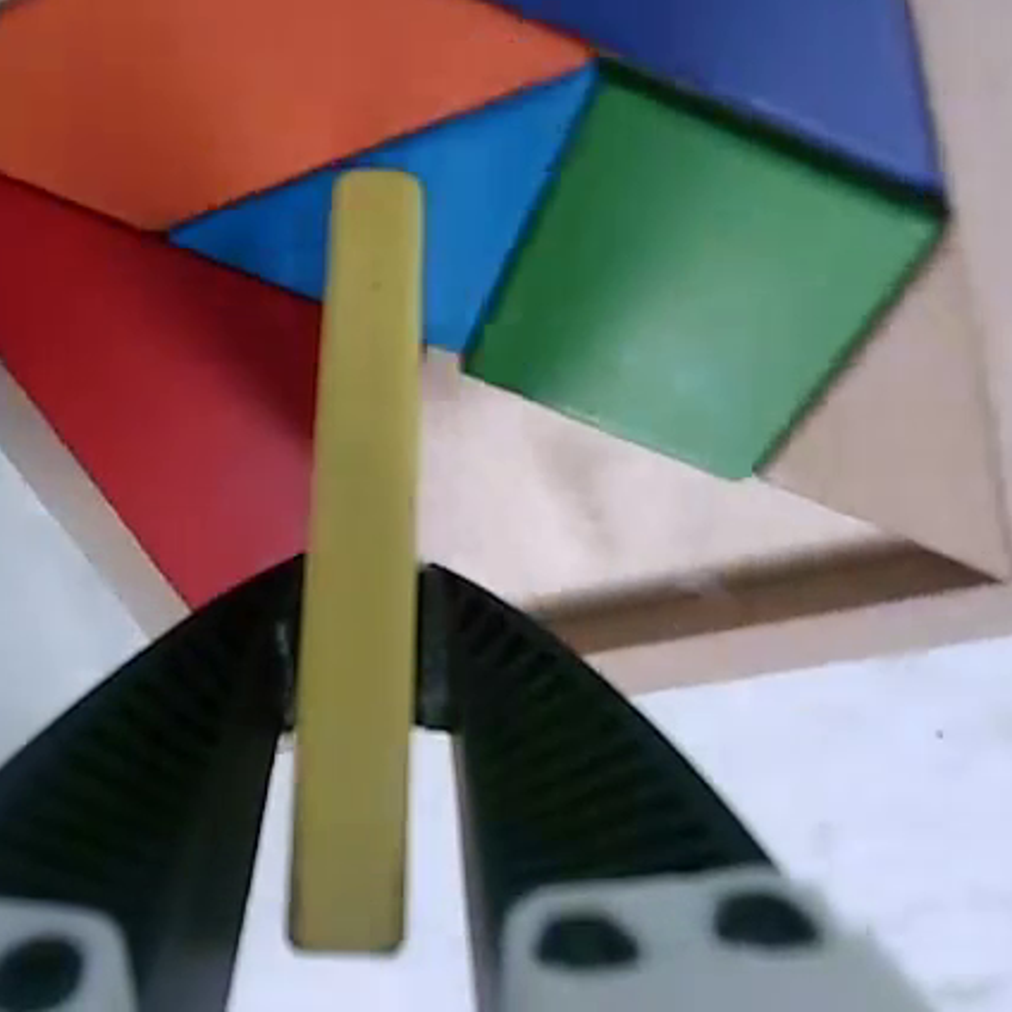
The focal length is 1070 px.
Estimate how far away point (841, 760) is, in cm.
16.7
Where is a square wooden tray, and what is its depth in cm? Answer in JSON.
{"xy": [929, 509], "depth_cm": 13.0}
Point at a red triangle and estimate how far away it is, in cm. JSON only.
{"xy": [170, 366], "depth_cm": 13.6}
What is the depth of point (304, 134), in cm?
11.5
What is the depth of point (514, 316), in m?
0.12
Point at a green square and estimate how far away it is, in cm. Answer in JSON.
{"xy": [700, 270], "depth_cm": 11.5}
